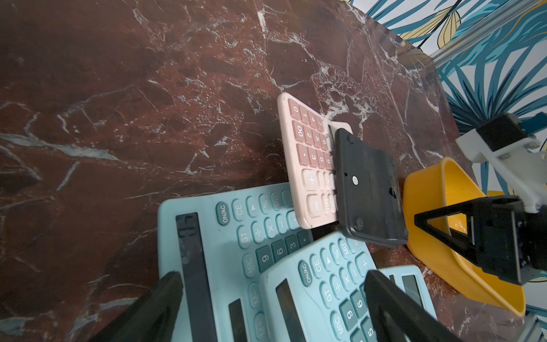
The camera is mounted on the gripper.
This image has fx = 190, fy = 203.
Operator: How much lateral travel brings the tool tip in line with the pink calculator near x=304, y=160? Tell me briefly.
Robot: 2.8 cm right, more or less.
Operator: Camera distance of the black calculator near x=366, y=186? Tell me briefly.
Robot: Looks like 22.0 cm.
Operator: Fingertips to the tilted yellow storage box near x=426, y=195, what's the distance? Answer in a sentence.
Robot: It measures 29.4 cm.
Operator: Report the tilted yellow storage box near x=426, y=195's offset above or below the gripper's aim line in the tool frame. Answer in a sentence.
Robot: Shift 7.0 cm down.
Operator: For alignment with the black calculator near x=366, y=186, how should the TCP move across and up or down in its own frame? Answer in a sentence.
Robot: It's 10.8 cm right and 2.6 cm down.
